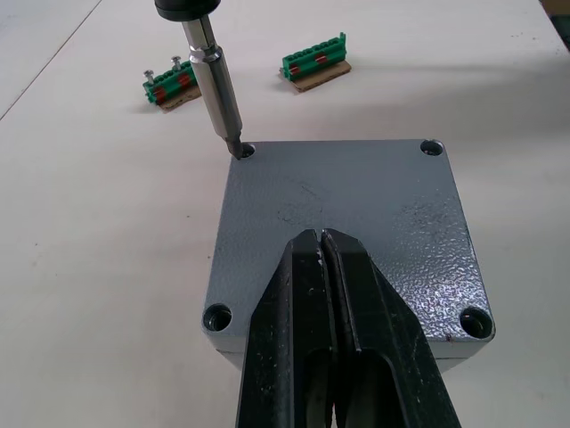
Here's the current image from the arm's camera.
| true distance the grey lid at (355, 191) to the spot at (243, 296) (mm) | 49 |
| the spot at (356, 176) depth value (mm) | 119 |
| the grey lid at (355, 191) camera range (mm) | 115 |
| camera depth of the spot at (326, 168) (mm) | 122 |
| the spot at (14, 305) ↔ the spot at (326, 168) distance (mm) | 161 |
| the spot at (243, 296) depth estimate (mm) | 96 |
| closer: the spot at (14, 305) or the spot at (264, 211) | spot at (264, 211) |
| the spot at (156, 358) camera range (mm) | 145 |
